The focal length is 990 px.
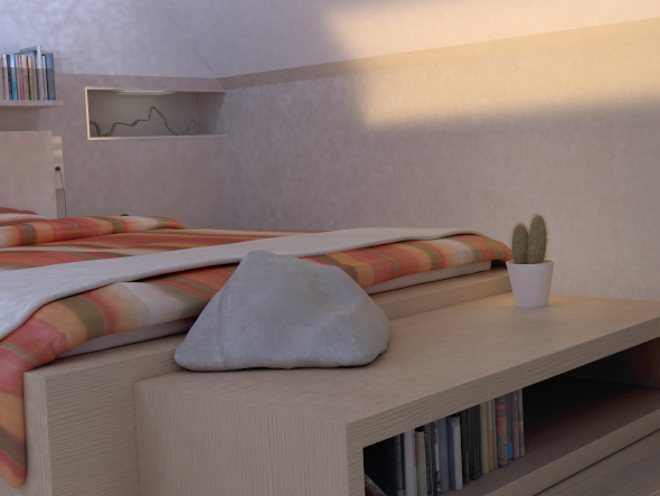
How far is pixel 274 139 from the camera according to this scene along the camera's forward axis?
6.04m

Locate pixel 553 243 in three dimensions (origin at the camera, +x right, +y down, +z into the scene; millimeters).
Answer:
(1077, -22, 4759)

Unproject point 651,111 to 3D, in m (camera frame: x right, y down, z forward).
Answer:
(1.43, -0.60, 4.34)

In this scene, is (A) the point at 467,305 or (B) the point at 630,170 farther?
(B) the point at 630,170

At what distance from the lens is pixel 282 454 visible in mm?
1902

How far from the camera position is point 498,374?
212 centimetres

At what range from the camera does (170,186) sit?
6.02 m

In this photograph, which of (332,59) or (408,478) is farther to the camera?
(332,59)

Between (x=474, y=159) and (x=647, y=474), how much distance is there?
2.86 meters

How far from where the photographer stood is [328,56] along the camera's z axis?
552cm

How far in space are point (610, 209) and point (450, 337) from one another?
225cm

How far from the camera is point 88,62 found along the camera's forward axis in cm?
559

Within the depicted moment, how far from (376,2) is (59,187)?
1997mm

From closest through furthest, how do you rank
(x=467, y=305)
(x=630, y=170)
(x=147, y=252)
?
(x=467, y=305) → (x=147, y=252) → (x=630, y=170)

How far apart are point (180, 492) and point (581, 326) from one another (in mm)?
1121

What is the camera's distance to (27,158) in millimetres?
5226

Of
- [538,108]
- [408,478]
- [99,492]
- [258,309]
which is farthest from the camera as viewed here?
[538,108]

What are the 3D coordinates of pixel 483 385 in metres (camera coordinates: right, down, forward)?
(0.32, 0.29, 2.08)

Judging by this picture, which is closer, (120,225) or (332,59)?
(120,225)

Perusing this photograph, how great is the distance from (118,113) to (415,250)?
3444 millimetres

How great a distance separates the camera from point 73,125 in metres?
5.53

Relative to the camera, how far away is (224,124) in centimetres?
635

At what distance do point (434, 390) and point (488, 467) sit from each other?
354mm
